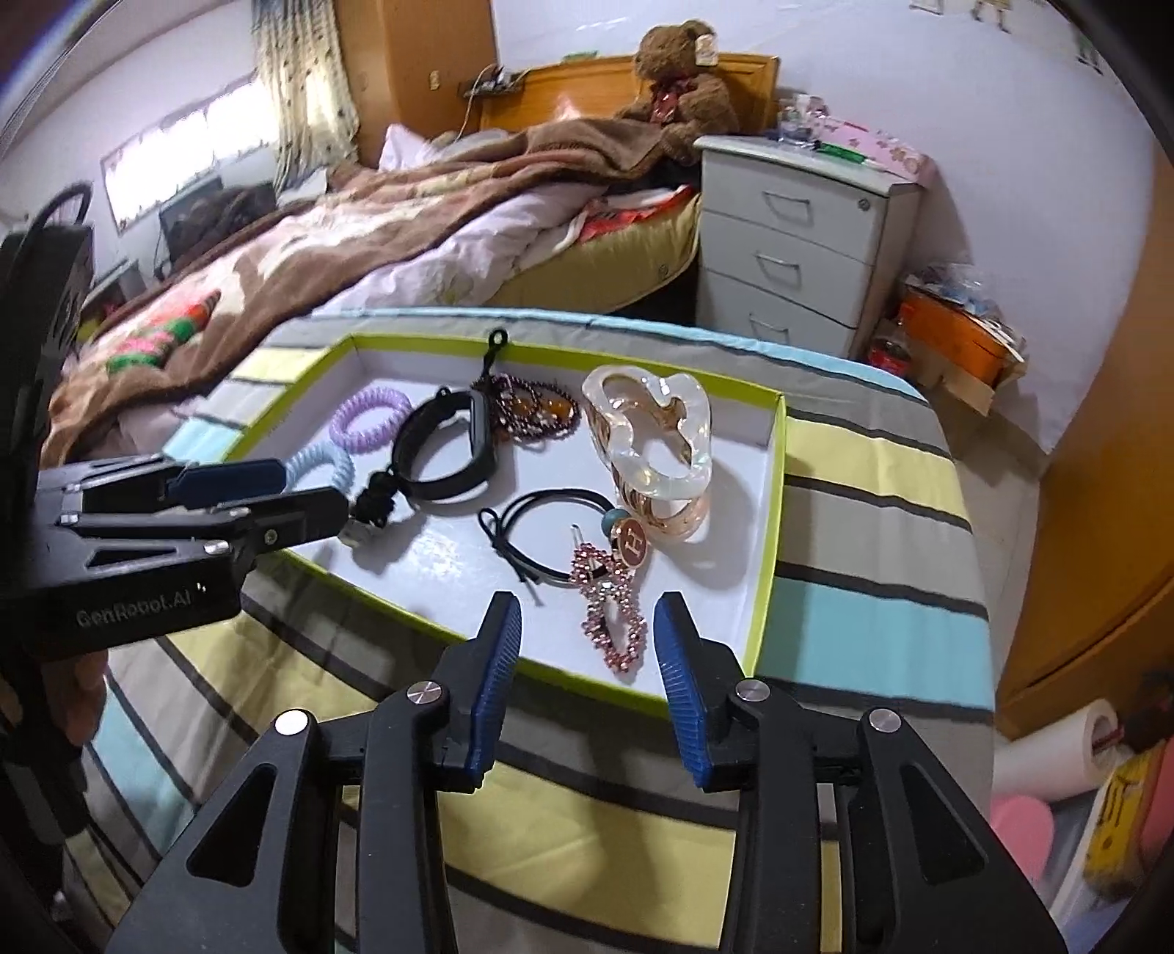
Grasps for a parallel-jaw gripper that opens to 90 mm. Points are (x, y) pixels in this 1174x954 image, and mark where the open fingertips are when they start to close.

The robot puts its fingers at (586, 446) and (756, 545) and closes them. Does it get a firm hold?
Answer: No

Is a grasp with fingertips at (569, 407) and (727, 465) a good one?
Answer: Yes

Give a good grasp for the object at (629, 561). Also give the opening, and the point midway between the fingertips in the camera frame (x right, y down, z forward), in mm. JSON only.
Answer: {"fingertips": [[561, 419], [730, 495]], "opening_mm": 88, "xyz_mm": [25, -17, 198]}

